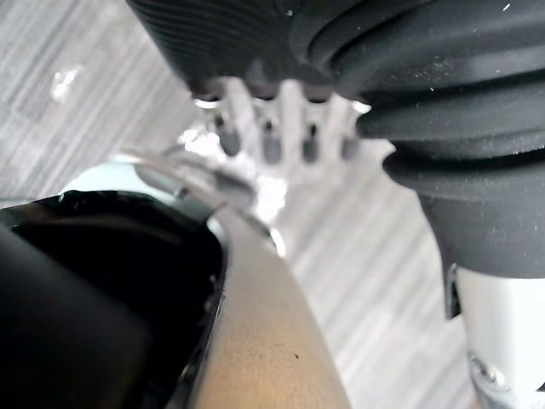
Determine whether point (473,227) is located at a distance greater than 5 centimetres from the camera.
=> Yes.
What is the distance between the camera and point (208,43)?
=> ~7.3 centimetres.
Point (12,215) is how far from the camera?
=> ~13.6 centimetres.
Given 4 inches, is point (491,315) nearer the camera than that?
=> Yes.
